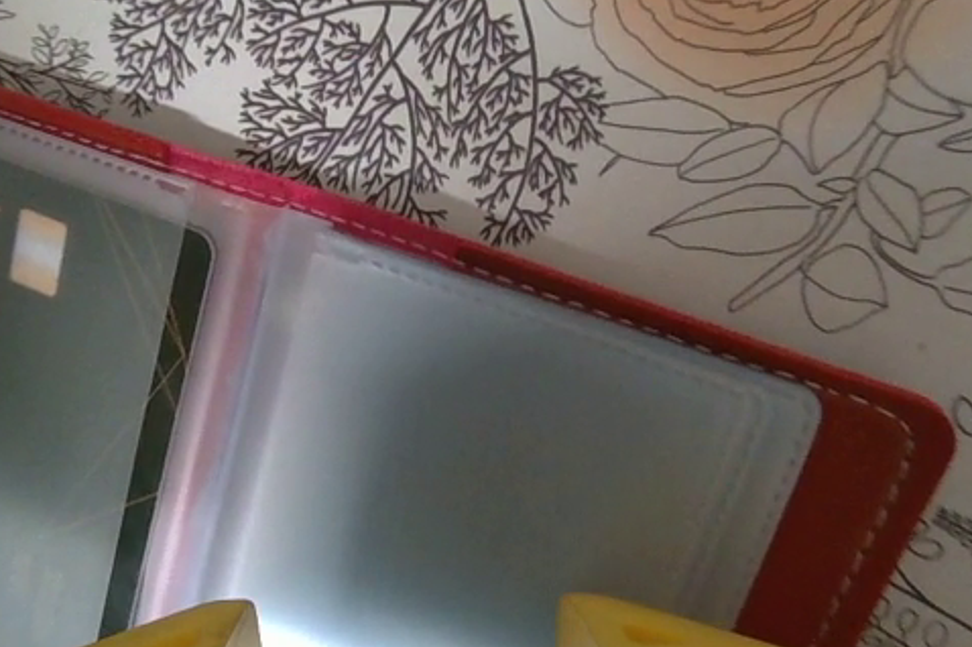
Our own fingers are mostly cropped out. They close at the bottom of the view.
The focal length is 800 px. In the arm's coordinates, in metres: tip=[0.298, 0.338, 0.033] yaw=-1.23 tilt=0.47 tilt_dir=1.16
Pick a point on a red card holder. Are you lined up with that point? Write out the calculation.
Red card holder: pixel (855, 483)
Going straight down, the gripper lands at: (444, 582)
Offset right in the picture ≈ 0.049 m
Offset up in the picture ≈ 0.018 m
Picture right, in the arm's axes = (cos(yaw), sin(yaw)) = (cos(-1.23), sin(-1.23)) = (0.334, -0.942)
Picture up, in the arm's axes = (-sin(yaw), cos(yaw)) = (0.942, 0.334)
Move = offset right · picture right + offset up · picture up = 0.049 · (0.334, -0.942) + 0.018 · (0.942, 0.334) = (0.033, -0.040) m
New position = tip + move = (0.298, 0.338) + (0.033, -0.040) = (0.331, 0.298) m
Distance to move = √(0.033² + (-0.040)²) = 0.052 m
Lined up (within 0.02 m)? 0.052 ≥ 0.02, so no
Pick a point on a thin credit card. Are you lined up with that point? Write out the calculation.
Thin credit card: pixel (47, 300)
Going straight down, the gripper lands at: (444, 582)
Offset right in the picture ≈ -0.064 m
Offset up in the picture ≈ 0.036 m
Picture right, in the arm's axes = (cos(yaw), sin(yaw)) = (cos(-1.23), sin(-1.23)) = (0.334, -0.942)
Picture up, in the arm's axes = (-sin(yaw), cos(yaw)) = (0.942, 0.334)
Move = offset right · picture right + offset up · picture up = -0.064 · (0.334, -0.942) + 0.036 · (0.942, 0.334) = (0.013, 0.072) m
New position = tip + move = (0.298, 0.338) + (0.013, 0.072) = (0.311, 0.410) m
Distance to move = √(0.013² + 0.072²) = 0.073 m
Lined up (within 0.02 m)? 0.073 ≥ 0.02, so no
